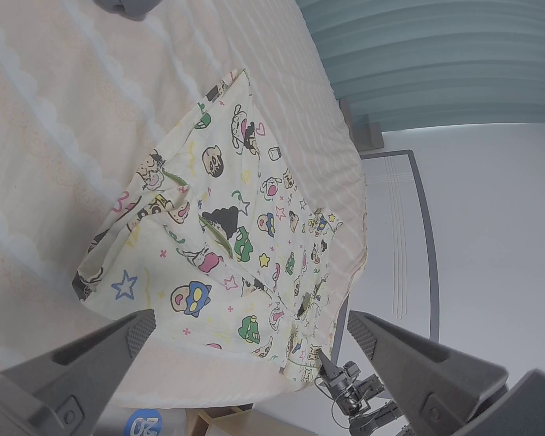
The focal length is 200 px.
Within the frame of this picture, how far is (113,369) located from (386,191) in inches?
55.85

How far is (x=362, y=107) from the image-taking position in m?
1.487

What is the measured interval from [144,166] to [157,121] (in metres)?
0.050

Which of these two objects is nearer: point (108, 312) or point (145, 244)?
point (108, 312)

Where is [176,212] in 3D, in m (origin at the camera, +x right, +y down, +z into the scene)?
(-0.073, -0.004, 0.146)

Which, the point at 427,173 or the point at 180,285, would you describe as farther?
the point at 427,173

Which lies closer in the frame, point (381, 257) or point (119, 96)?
point (119, 96)

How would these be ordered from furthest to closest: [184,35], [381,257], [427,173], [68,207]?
[427,173], [381,257], [184,35], [68,207]

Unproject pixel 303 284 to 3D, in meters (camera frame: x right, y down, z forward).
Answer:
(0.076, 0.162, 0.487)

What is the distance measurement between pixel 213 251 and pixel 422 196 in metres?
1.327

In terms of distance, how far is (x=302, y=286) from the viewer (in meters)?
0.481

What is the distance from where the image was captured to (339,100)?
1484 mm

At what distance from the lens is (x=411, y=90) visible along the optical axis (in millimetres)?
1230

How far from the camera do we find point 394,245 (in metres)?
1.011

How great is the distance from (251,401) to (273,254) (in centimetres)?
29.1

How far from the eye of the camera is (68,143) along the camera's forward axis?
0.334 feet

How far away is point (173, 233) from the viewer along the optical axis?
0.497 ft

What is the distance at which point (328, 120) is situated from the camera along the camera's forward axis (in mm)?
858

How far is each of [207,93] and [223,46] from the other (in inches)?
4.34

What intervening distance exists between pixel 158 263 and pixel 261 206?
0.658ft

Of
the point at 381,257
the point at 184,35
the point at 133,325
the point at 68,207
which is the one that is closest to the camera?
the point at 133,325

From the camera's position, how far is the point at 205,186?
212 mm

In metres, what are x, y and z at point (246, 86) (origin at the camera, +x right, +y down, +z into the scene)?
(-0.034, -0.190, 0.262)
